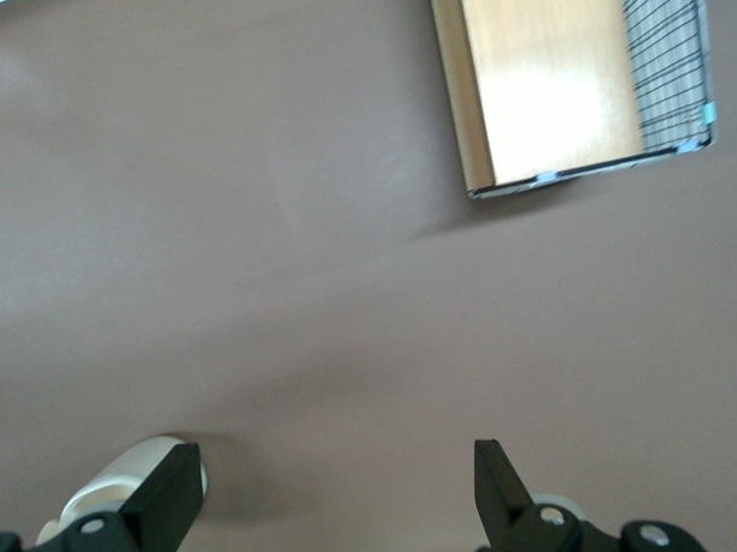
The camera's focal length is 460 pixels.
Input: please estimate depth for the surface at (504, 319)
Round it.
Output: 0.65 meters.
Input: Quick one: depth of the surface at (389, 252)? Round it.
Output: 0.64 meters.
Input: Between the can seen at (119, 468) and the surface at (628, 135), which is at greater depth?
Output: The can seen at (119, 468).
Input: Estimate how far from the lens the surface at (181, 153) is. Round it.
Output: 0.62 meters.
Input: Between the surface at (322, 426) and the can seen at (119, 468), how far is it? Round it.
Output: 0.26 meters.
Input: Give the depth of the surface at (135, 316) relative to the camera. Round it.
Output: 0.65 meters.
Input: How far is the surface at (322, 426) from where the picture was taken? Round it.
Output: 0.67 meters.
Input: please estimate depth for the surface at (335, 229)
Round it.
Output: 0.64 meters.
